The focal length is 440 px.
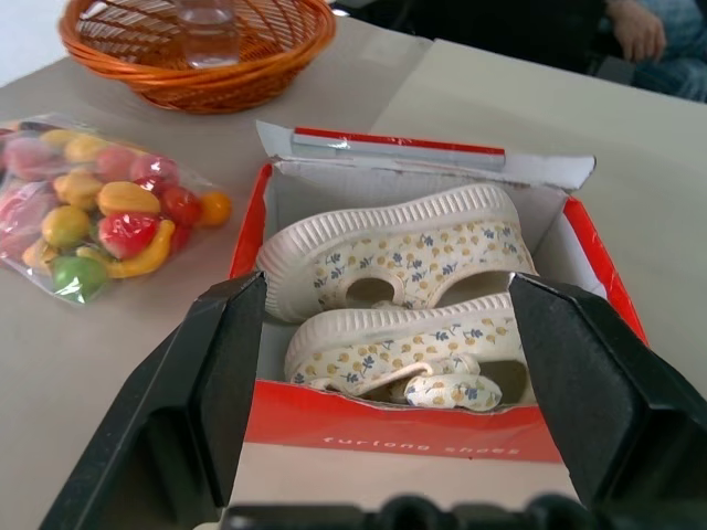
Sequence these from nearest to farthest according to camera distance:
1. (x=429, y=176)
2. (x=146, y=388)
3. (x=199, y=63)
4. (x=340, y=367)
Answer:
(x=146, y=388) → (x=340, y=367) → (x=429, y=176) → (x=199, y=63)

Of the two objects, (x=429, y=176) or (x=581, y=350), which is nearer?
(x=581, y=350)

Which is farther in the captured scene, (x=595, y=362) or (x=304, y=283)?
(x=304, y=283)

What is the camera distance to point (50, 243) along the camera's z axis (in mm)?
221

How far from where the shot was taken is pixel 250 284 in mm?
90

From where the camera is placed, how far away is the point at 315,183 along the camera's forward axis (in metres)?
0.243

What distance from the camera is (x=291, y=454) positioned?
0.694ft

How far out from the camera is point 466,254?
8.86 inches

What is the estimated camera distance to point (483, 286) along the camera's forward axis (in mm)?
225

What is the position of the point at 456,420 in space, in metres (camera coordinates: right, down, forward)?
(0.040, 0.060, 0.171)

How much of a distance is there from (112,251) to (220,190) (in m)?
0.083

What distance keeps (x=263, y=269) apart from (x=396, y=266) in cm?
6.7

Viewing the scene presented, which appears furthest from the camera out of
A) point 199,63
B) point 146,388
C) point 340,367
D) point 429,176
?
point 199,63

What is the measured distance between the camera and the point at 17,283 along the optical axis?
249 mm

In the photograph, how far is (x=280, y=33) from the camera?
0.449 meters

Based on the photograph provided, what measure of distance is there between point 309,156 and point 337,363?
0.127 meters

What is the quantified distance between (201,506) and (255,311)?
0.037 metres

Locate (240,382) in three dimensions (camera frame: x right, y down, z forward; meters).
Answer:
(-0.021, 0.020, 0.078)

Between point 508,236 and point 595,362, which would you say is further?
point 508,236

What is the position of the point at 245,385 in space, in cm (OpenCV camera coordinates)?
(-2.1, 2.2, 8.2)

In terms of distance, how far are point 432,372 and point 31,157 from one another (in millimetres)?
248

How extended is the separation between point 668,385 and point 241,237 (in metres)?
0.184

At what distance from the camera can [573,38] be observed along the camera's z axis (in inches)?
31.48
